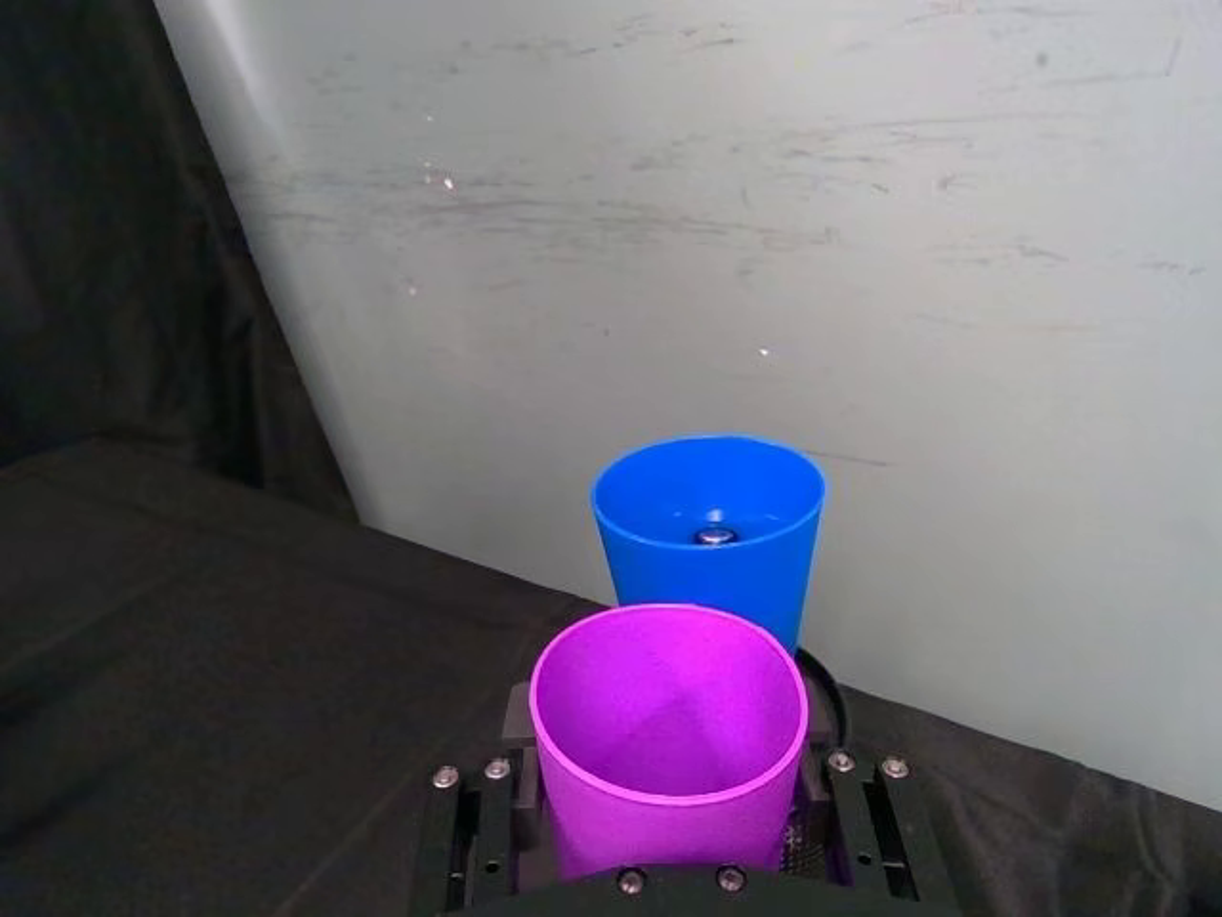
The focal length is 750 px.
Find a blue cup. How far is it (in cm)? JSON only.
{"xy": [707, 516], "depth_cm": 23.1}
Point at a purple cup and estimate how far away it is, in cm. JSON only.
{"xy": [669, 707], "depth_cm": 15.9}
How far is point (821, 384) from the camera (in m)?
0.63
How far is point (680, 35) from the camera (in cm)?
55.7
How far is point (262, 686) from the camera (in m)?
0.41
